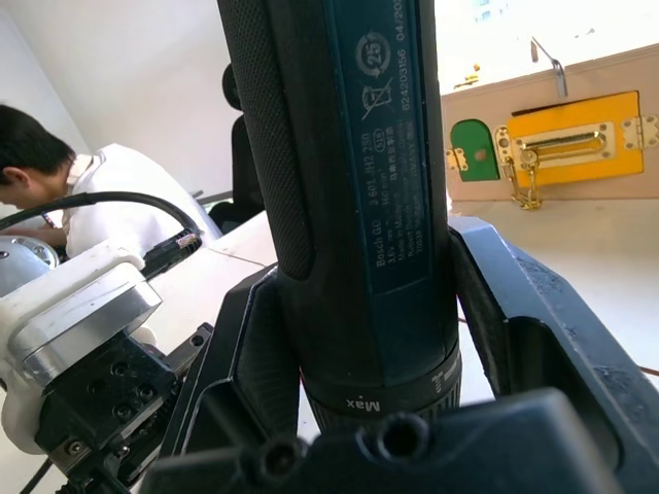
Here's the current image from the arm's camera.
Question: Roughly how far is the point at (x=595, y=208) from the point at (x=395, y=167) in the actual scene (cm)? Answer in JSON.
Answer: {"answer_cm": 38.8}

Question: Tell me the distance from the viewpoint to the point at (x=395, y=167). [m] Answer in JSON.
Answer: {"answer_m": 0.063}

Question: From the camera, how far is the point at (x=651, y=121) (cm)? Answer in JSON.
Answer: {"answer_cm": 32.6}

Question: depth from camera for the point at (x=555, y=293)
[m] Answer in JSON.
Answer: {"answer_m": 0.061}

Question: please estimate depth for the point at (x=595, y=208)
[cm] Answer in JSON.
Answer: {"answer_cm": 36.9}

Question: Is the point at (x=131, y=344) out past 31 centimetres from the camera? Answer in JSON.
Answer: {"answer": false}

